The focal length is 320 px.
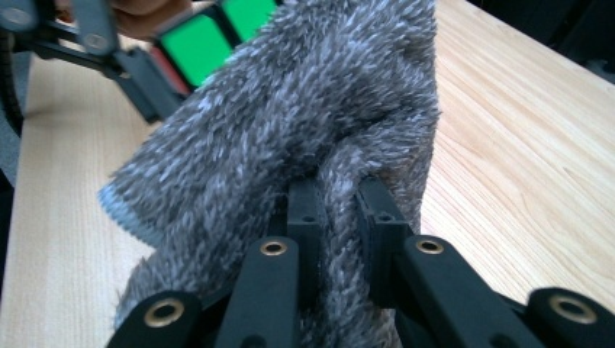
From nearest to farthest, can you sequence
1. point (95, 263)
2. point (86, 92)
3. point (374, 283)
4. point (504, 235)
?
1. point (374, 283)
2. point (95, 263)
3. point (504, 235)
4. point (86, 92)

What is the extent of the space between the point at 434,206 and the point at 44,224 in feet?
0.901

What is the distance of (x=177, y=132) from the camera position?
0.082 meters

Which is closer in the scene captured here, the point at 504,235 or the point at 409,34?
the point at 409,34

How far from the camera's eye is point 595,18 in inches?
48.21

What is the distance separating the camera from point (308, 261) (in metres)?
0.074

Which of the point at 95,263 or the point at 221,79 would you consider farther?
the point at 95,263

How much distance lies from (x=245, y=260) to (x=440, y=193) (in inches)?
8.64

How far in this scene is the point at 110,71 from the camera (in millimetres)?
110

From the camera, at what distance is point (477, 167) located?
0.885 feet

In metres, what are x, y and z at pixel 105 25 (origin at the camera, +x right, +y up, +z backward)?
(-0.068, 0.050, -0.105)

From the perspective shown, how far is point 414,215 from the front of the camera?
112 millimetres

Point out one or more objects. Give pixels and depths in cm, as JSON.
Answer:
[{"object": "cloth", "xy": [290, 145], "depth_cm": 8.7}]

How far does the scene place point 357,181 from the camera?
3.62 inches

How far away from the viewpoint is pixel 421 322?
6.1 centimetres

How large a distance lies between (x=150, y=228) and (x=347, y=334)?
57 mm

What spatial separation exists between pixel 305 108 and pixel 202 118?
0.096 feet

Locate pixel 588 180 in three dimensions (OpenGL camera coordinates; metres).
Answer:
(0.242, -0.006, -0.269)
